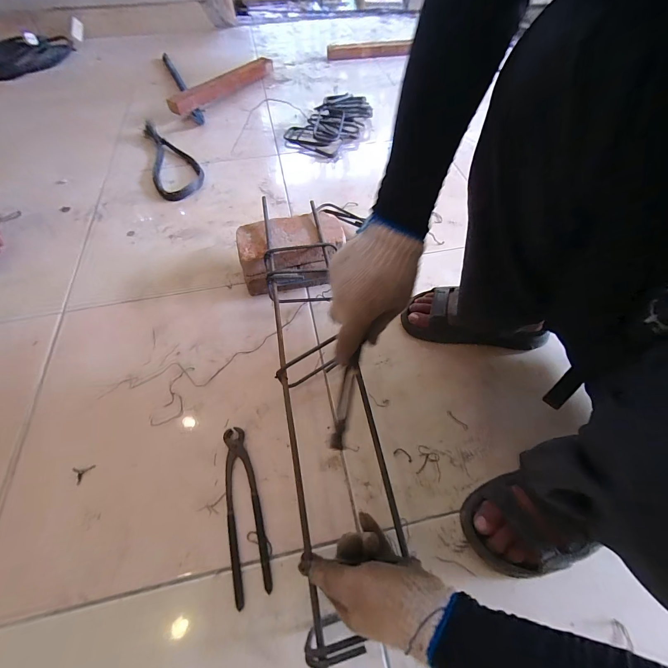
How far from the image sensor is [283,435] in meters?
0.505

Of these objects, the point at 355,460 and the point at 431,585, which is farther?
the point at 355,460

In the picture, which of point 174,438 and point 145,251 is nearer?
point 174,438

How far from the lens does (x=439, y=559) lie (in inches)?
16.21

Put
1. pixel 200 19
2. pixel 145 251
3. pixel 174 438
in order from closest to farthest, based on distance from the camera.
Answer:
pixel 174 438
pixel 145 251
pixel 200 19

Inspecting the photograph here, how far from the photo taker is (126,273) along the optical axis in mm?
699

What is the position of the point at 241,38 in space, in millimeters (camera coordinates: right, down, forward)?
(-477, -1517, 1576)

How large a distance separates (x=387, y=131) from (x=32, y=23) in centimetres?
175.8

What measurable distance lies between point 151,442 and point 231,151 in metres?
0.865

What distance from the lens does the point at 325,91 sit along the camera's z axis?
1.244m

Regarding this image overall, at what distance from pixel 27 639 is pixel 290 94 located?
1.556 m

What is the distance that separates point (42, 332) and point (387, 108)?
1205mm

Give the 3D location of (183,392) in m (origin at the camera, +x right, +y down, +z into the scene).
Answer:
(-0.265, 0.103, 0.540)

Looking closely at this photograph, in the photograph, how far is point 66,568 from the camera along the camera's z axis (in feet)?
1.355

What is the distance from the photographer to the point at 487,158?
336mm

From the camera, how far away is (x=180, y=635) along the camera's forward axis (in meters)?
0.369

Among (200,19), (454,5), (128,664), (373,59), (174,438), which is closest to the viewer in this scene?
(454,5)

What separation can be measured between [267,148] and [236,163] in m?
0.128

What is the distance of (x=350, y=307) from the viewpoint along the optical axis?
33.4 centimetres

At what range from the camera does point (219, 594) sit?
0.397 metres

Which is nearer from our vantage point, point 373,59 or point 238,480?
point 238,480

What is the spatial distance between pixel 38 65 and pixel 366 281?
6.526 ft

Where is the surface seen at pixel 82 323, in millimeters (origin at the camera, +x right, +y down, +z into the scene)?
(-505, -20, 615)
